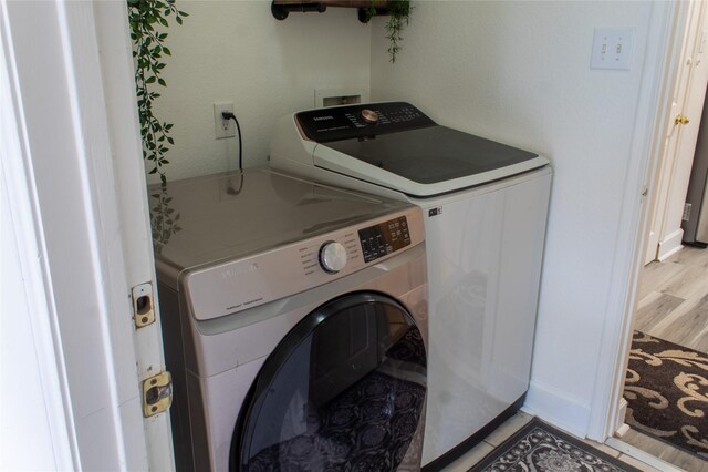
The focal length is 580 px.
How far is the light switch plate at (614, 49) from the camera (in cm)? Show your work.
Endpoints: (591, 49), (632, 49)
Real span ≈ 10.9 cm
Span in pixels = 632 - 591 = 41 px
Depth = focal length · real span / span in pixels = 580 · 10.9 / 41 = 154.2 cm
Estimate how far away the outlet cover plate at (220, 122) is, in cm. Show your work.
Endpoints: (223, 102), (225, 138)
Real span ≈ 10.9 cm
Span in pixels = √((225 - 223)² + (138 - 102)²) = 36 px
Depth = focal length · real span / span in pixels = 580 · 10.9 / 36 = 175.6 cm
